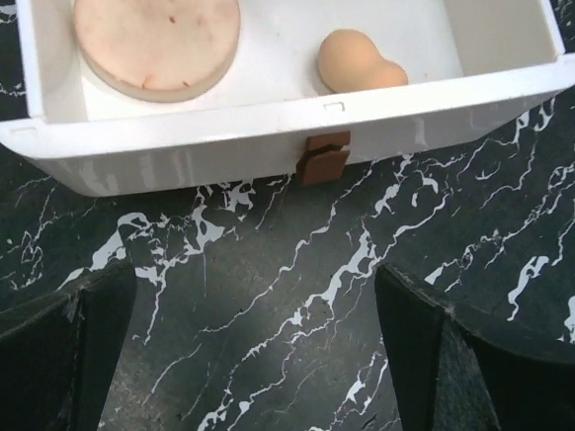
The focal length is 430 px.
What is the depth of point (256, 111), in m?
0.17
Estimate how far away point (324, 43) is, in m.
0.23
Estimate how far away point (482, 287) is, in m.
0.34
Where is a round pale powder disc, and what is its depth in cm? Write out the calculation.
Location: (156, 25)
Endpoints: (78, 40), (237, 40)
Span in pixels = 237 - 78 = 159 px
True span ≈ 8.3 cm
Distance from the camera = focal length × true span / span in pixels = 430 × 8.3 / 159 = 22.4 cm
